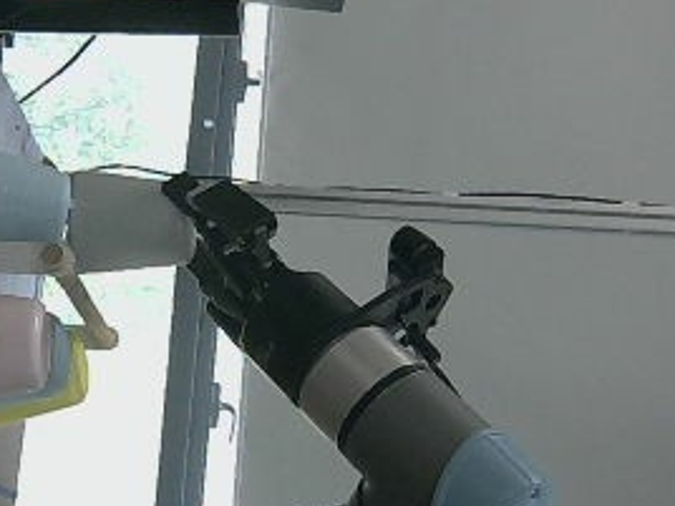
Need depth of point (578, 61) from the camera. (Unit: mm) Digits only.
2807
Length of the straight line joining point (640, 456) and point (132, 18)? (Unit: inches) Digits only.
67.6
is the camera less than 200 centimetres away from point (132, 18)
yes
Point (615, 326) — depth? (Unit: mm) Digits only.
2626
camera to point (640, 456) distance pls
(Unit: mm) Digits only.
2556
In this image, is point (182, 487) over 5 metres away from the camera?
no
